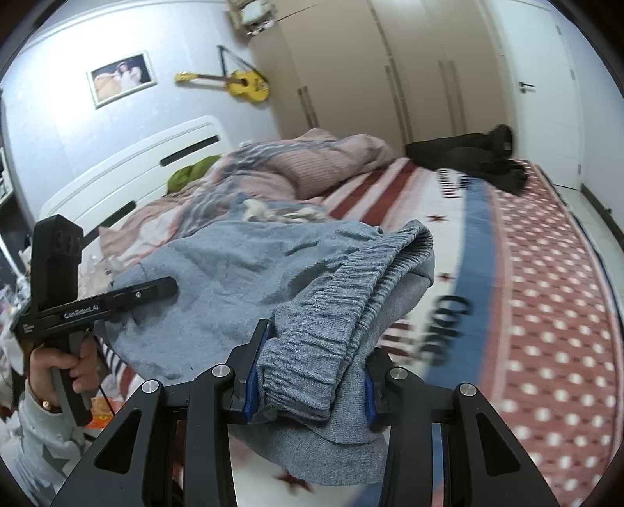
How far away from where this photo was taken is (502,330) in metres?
0.255

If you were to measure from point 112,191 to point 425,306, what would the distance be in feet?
5.141

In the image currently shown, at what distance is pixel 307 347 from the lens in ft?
0.278

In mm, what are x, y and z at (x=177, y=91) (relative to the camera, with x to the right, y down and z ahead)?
(-989, -1336, 1280)

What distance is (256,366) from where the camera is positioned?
0.085m

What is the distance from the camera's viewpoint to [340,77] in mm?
1515

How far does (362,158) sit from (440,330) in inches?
32.99

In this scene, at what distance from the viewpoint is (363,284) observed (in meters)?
0.097

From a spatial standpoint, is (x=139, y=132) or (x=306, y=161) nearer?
(x=306, y=161)

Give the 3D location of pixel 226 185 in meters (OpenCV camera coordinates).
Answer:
(-0.311, -0.313, 0.862)

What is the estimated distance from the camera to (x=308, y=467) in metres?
0.073

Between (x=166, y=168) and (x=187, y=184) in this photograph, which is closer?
(x=187, y=184)

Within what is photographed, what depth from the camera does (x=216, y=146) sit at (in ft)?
5.120

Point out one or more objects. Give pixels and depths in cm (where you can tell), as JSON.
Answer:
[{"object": "black garment", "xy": [468, 156], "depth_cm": 66.9}, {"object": "bed blanket", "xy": [546, 312]}, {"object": "pale floor", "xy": [585, 207]}, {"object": "headboard", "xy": [137, 172], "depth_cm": 112.8}, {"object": "wardrobe", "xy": [371, 78], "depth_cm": 139.8}, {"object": "ribbed elastic waistband", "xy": [351, 289], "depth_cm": 9.7}]

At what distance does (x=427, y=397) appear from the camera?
0.062 metres

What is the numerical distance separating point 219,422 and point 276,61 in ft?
8.330
